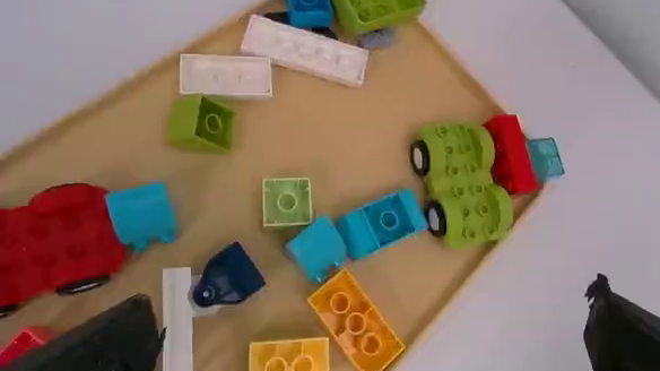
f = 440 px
So how far away from us is the small yellow block at 340,302 in this picture?
11.3 inches
am i left of the small yellow block at 340,302
No
